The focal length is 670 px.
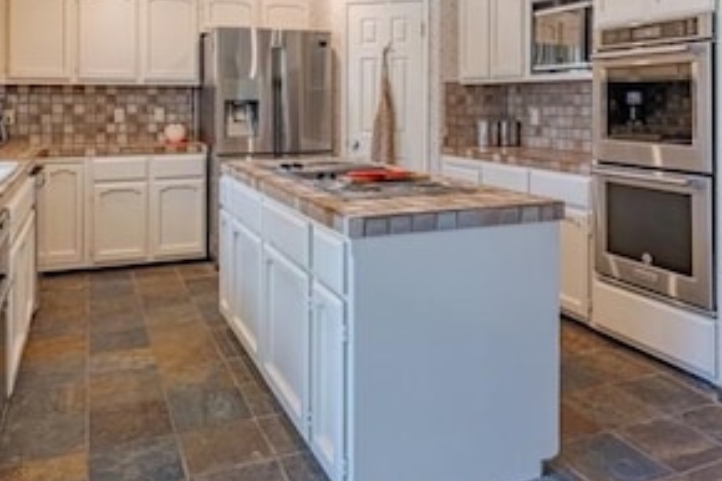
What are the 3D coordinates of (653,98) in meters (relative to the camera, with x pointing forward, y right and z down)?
(2.99, 1.32, -0.65)

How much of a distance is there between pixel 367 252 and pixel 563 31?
7.97ft

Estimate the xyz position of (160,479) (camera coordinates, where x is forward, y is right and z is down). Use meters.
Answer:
(2.32, -0.65, 0.74)

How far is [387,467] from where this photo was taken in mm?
2106

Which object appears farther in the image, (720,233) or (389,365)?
(720,233)

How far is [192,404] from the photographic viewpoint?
111 inches

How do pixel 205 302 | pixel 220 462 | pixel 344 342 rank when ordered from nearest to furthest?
pixel 344 342
pixel 220 462
pixel 205 302

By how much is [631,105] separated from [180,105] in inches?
138

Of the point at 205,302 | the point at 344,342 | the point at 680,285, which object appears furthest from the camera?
the point at 205,302

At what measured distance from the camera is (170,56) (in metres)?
4.84

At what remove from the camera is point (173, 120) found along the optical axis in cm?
527

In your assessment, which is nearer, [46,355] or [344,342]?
[344,342]

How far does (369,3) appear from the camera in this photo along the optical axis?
4.77m

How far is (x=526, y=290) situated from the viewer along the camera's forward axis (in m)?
2.20

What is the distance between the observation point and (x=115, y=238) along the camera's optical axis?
15.4ft

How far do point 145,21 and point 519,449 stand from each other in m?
3.91

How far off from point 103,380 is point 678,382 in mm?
2467

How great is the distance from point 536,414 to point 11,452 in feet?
5.83

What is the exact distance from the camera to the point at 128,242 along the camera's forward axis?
4733 millimetres

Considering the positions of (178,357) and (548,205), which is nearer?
(548,205)

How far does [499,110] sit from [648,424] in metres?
2.75

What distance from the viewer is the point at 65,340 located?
349cm

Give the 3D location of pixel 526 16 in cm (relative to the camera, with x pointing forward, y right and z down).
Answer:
(399, 102, -139)
